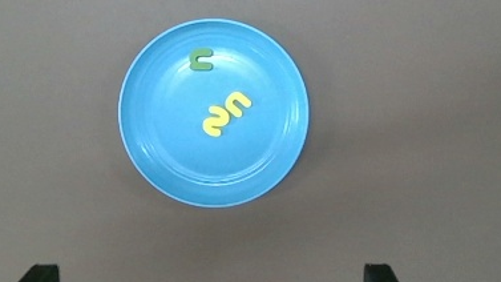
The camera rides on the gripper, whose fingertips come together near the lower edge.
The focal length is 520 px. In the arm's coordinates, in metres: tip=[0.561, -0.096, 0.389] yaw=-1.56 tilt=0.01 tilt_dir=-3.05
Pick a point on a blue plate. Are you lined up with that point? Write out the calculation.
Blue plate: at (157, 153)
Where the gripper would land: (236, 101)
Gap right in the image ≈ -0.085 m
Gap up in the image ≈ -0.054 m
Image right, in the arm's axes = (cos(yaw), sin(yaw)) = (cos(-1.56), sin(-1.56)) = (0.011, -1.000)
Image up, in the arm's axes = (-sin(yaw), cos(yaw)) = (1.000, 0.011)
Move = gap right × image right + gap up × image up = -0.085 × (0.011, -1.000) + (-0.054) × (1.000, 0.011) = (-0.055, 0.084) m
New position = tip + move = (0.561, -0.096) + (-0.055, 0.084) = (0.506, -0.012) m
Distance to move = √((-0.055)² + 0.084²) = 0.100 m
Lined up (within 0.02 m)? 0.100 ≥ 0.02, so no
